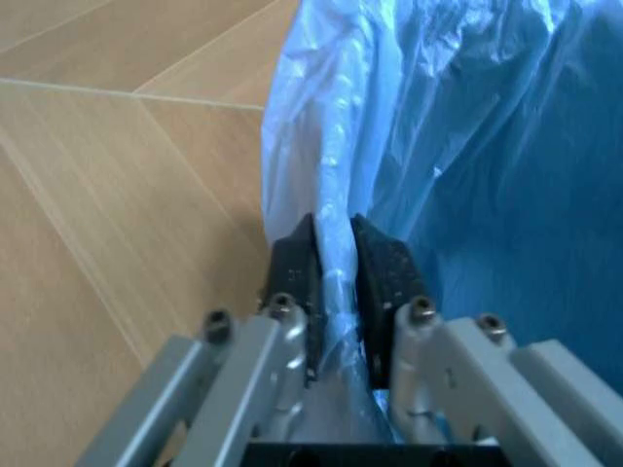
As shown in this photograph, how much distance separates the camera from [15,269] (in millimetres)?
315

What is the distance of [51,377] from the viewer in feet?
0.945

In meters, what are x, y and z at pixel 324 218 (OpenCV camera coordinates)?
(0.006, -0.005, 0.115)

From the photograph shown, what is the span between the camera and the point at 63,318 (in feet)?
1.007

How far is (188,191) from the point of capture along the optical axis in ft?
1.234

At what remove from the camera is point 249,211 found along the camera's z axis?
38.0cm

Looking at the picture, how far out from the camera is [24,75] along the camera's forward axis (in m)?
0.393

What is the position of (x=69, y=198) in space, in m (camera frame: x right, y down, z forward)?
(-0.269, -0.031, 0.349)

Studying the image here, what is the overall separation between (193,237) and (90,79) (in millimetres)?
224

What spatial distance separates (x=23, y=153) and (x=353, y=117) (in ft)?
1.368

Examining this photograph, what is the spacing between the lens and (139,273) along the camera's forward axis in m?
0.334

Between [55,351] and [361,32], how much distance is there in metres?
0.342

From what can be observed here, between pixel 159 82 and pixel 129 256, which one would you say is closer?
pixel 129 256

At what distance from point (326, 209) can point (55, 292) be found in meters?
0.332

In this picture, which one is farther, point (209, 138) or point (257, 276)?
point (209, 138)

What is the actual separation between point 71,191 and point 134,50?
0.178 meters

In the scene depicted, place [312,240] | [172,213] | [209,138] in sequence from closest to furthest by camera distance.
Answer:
[312,240], [172,213], [209,138]

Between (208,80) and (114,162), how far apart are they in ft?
0.490

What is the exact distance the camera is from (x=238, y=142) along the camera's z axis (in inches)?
16.20

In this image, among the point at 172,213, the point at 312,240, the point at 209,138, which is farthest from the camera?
the point at 209,138

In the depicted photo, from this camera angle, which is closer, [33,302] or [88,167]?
[33,302]

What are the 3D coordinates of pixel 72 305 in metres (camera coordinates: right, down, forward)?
(-0.237, 0.053, 0.312)

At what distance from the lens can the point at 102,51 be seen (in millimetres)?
426
